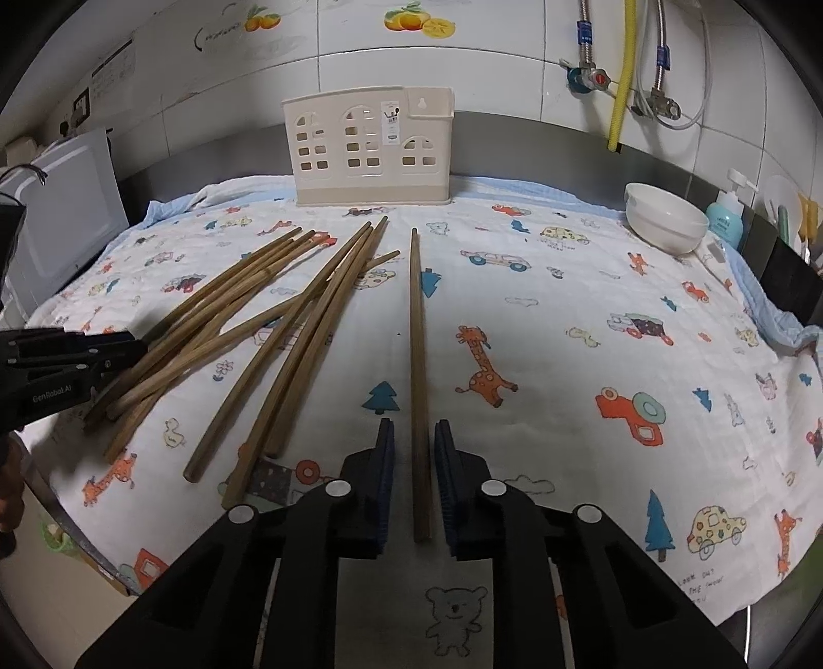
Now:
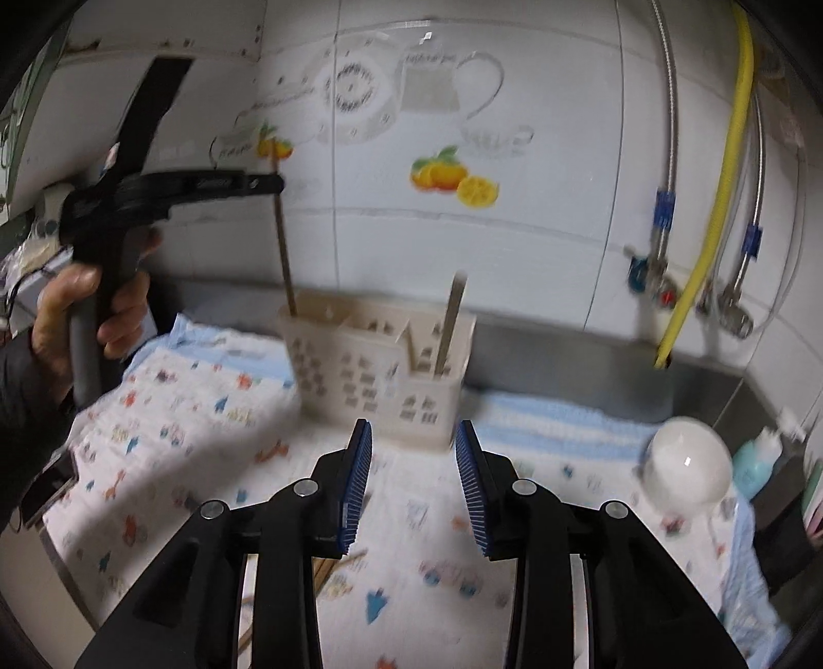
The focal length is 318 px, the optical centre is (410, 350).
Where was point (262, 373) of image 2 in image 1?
[249, 201]
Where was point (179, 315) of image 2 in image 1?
[151, 202]
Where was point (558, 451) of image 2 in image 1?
[547, 206]
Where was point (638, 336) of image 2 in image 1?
[588, 131]
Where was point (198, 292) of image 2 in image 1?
[174, 167]
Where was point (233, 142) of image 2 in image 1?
[221, 26]
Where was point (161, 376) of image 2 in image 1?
[139, 241]
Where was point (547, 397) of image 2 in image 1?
[522, 181]
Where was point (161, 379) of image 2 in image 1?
[140, 242]
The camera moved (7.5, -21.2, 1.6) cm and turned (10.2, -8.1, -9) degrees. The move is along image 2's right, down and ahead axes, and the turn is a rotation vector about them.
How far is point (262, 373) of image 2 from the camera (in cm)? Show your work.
In image 1: (249, 201)
Lens distortion: too large to triangulate
Depth by eye ≈ 43.9 cm
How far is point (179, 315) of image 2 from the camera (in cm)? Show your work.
In image 1: (151, 202)
Lens distortion: too large to triangulate
Depth by eye ≈ 51.7 cm
